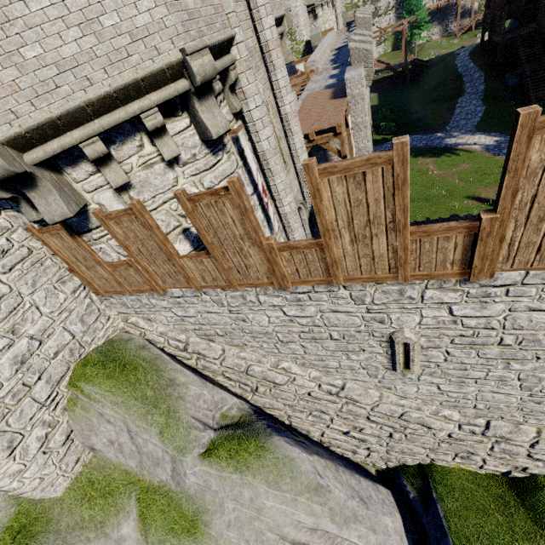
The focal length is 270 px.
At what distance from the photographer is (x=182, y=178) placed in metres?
5.61

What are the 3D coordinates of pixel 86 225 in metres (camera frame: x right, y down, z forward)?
(-3.62, -0.92, 5.31)

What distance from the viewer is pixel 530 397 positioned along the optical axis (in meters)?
5.86

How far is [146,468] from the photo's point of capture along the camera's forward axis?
21.8 feet

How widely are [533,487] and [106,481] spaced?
11.4 metres

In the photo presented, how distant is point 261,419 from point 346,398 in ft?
8.27

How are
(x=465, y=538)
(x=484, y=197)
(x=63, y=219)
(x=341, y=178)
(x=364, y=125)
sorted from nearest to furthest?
(x=341, y=178) < (x=63, y=219) < (x=465, y=538) < (x=364, y=125) < (x=484, y=197)

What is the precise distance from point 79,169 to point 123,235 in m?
1.27

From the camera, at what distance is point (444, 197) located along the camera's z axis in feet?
71.7

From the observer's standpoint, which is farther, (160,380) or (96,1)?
(160,380)

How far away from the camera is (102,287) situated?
6840 millimetres

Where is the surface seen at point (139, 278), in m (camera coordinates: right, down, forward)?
(-3.01, 0.14, 6.16)

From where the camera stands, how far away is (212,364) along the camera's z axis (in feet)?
26.3

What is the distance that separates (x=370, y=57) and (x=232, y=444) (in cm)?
2008

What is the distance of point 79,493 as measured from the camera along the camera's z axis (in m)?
6.44

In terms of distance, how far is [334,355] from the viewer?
657 cm

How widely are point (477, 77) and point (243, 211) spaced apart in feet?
144

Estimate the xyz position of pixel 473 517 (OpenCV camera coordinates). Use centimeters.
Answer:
(562, 686, 764)

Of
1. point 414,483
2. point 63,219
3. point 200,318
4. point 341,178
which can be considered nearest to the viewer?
point 341,178

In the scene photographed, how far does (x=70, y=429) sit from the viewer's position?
645cm

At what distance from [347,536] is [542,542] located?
195 inches

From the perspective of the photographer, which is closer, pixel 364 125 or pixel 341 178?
pixel 341 178

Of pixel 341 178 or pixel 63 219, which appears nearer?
pixel 341 178
